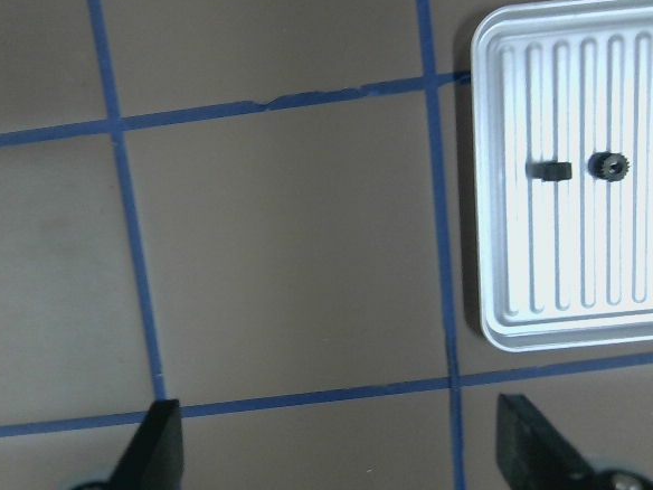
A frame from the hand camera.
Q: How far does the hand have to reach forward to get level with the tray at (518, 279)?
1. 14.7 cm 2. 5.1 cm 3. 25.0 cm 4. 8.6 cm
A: 3. 25.0 cm
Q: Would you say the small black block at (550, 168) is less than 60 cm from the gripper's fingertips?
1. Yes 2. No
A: 1. Yes
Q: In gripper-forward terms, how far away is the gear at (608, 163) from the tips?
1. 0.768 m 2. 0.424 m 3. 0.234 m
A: 3. 0.234 m
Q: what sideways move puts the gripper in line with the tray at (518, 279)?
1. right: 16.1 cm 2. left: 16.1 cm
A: 1. right: 16.1 cm
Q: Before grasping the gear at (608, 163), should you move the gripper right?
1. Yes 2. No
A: 1. Yes
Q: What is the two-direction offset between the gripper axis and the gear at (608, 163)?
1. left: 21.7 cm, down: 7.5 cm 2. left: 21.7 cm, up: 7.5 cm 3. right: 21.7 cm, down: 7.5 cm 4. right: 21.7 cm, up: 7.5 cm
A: 4. right: 21.7 cm, up: 7.5 cm
